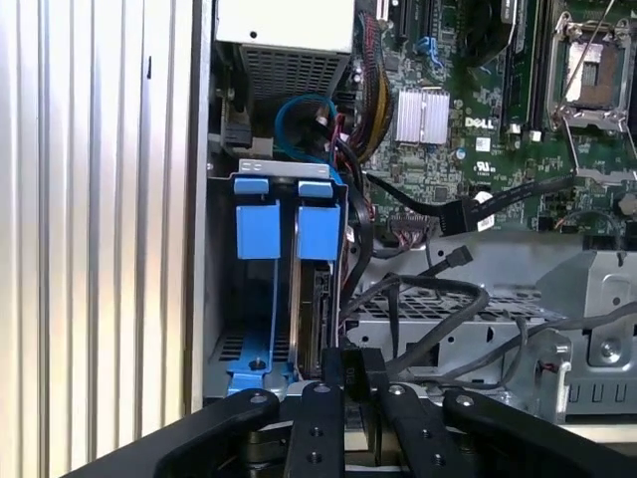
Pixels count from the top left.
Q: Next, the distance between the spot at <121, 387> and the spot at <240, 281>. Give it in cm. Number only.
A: 14.3
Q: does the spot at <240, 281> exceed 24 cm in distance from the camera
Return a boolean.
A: True
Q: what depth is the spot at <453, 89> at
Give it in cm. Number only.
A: 33.3
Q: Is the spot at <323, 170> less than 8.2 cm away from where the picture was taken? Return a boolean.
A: False
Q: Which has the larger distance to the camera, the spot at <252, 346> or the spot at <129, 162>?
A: spot at <129, 162>
